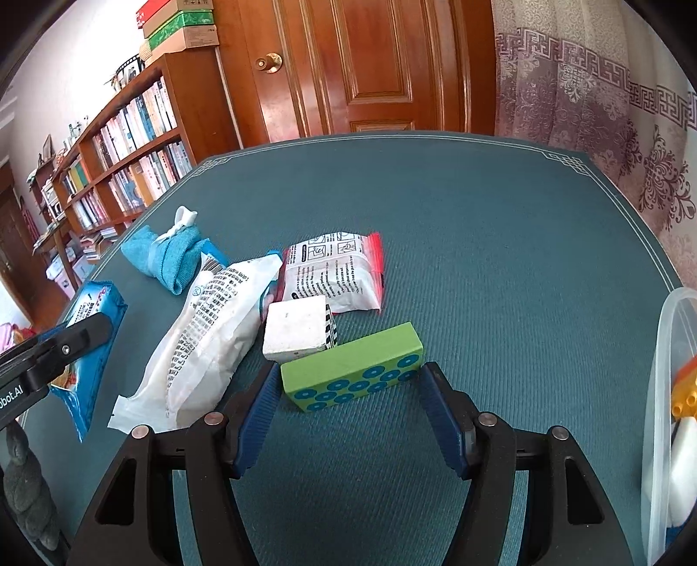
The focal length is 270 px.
1. Estimate the real-world distance between the long white packet at [214, 335] and the surface at [277, 242]. Use inches. Roughly is fine. Leave out the unit.
5
2. How far back from the lens is the green table at [479, 218], in inches? Roughly is fine. Leave out the unit.
8
3. In this image, which is closer: the long white packet at [214, 335] or the surface at [325, 75]?
long white packet at [214, 335]
4. The surface at [192, 130] is how far from the camera, in inches? Roughly is fine. Leave out the unit.
23
5. What is the depth separation between the surface at [237, 301] and the surface at [172, 285], the farther of the two, in inches? Roughly is fine. Leave out the unit.
2
6. How far off is the green table at [479, 218] from the white cube at [299, 327], in inches? Roughly is fine. Leave out the unit.
7
7. Tell me the distance from the camera to the white cube at [299, 327]. Use inches. Roughly is fine. Leave out the unit.
5
8. Let me know the depth of the surface at [315, 436]. Use inches. Roughly is fine. Leave out the unit.
4
